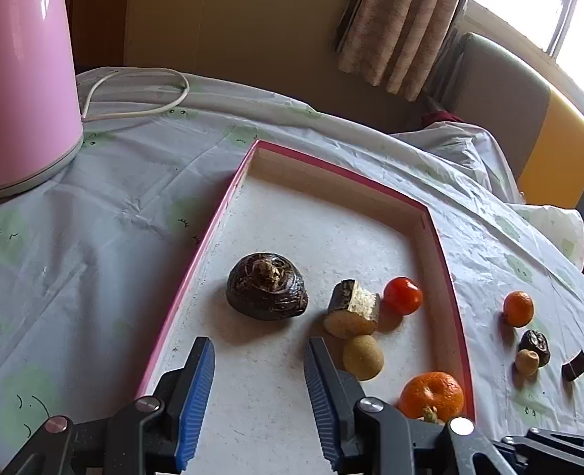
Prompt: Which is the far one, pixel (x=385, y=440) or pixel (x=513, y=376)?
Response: pixel (x=513, y=376)

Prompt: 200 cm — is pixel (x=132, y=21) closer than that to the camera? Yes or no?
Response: yes

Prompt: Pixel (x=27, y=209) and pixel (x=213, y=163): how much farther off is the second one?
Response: approx. 9.7 cm

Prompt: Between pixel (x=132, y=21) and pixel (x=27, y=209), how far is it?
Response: approx. 152.3 cm

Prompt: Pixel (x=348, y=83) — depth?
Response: approx. 114.3 cm

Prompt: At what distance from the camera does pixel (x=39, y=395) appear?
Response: approx. 10.7 cm

